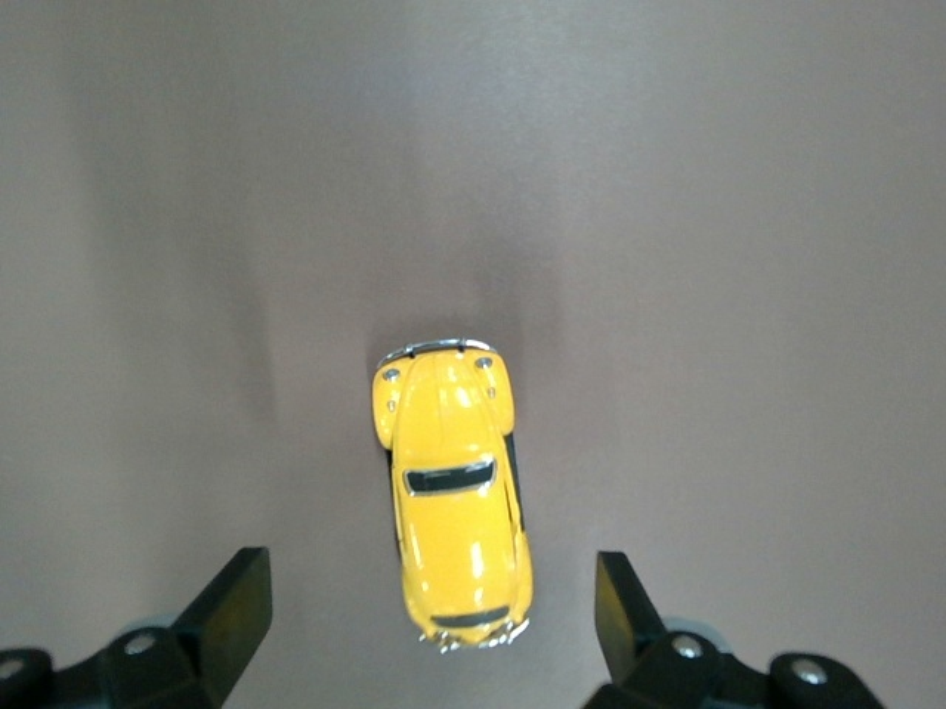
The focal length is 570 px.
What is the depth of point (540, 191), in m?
0.201
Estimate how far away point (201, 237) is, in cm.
19.6
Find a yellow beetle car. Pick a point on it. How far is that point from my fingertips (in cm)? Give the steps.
Where the fingertips would meet: at (439, 564), depth: about 16.4 cm
Yellow beetle car: at (441, 392), depth: about 17.9 cm
Ahead = object depth - fingertip depth = 17.9 - 16.4 = 1.5 cm
Right of the fingertips: about 0.0 cm
Down from the fingertips: about -4.9 cm
Distance = sqrt(ahead^2 + right^2 + down^2) = sqrt(1.5^2 + 0.0^2 + (-4.9)^2) = 5.1 cm
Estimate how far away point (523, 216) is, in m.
0.202
